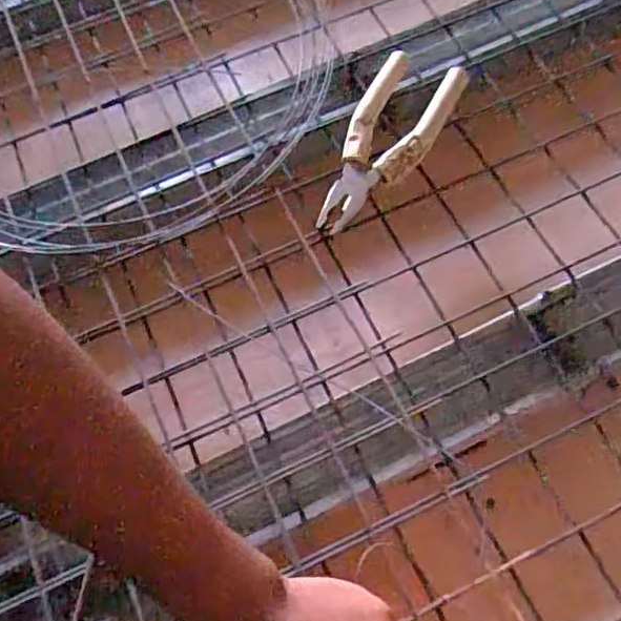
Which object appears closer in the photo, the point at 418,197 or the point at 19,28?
the point at 418,197

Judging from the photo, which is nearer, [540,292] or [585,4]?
[540,292]

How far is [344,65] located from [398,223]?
0.668 ft

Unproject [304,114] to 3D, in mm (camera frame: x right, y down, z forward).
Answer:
(-6, -196, 618)

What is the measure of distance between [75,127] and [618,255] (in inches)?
20.39

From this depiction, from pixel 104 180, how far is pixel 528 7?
49.6cm

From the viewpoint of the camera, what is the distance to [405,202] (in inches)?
21.86

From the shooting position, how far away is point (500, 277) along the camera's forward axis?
53.2cm

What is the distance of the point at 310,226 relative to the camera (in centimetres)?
54.0

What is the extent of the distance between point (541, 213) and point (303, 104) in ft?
0.829

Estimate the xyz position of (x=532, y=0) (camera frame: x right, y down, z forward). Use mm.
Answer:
(248, -347, 701)

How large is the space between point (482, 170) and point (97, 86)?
40.0cm

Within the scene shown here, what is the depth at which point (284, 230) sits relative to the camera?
54.2 centimetres

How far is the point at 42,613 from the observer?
422mm

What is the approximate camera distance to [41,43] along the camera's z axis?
643 mm

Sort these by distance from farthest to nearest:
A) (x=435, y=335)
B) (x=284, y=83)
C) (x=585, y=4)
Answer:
1. (x=585, y=4)
2. (x=284, y=83)
3. (x=435, y=335)

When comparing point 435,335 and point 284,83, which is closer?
point 435,335

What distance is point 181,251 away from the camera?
1.761 ft

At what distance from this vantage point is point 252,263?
0.530m

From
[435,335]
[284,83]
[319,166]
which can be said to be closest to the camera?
[435,335]

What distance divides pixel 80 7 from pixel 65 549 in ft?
1.825

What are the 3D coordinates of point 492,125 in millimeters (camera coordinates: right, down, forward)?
(173, -176, 597)

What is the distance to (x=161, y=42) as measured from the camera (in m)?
0.655
